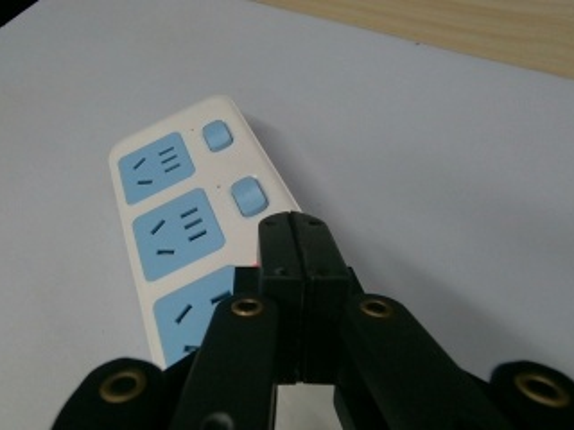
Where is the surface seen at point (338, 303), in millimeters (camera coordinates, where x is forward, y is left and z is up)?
(78, -10, -17)

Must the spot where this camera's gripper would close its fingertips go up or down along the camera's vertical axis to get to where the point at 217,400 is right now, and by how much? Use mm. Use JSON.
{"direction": "down", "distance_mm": 18}

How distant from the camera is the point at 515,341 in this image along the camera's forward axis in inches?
5.53

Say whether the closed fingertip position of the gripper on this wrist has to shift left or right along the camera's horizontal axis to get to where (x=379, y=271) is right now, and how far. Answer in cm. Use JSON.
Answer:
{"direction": "right", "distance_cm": 4.0}

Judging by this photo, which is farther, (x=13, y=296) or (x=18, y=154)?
(x=18, y=154)

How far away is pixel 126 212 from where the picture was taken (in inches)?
6.57

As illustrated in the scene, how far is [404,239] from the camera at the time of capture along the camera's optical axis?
16.9 cm

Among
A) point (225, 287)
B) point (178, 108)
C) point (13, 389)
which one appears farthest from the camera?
point (178, 108)

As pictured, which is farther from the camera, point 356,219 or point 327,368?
point 356,219

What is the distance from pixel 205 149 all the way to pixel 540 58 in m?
0.202

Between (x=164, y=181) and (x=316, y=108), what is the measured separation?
0.099 m

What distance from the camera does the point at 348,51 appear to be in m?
0.245

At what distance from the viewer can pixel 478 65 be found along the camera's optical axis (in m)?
0.217

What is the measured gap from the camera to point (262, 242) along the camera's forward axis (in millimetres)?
90

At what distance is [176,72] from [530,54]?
0.730 feet

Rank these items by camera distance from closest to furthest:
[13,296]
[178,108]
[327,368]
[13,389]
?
1. [327,368]
2. [13,389]
3. [13,296]
4. [178,108]

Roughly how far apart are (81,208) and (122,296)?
2.77 inches

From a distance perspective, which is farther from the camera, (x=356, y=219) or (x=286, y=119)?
(x=286, y=119)

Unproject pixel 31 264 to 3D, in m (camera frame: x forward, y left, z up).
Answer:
(0.200, 0.140, -0.027)

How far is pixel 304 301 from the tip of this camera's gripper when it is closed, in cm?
3.8

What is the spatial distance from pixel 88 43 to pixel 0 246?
20.4cm

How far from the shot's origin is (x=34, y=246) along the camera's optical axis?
0.206m

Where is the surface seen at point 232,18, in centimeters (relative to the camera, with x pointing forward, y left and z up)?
(29.5, 4.2, 15.1)

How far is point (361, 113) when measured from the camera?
21.4 cm

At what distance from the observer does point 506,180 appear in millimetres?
175

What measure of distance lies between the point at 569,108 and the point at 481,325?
115mm

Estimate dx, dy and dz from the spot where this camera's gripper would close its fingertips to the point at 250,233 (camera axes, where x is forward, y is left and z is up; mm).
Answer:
(36, 12, -1)
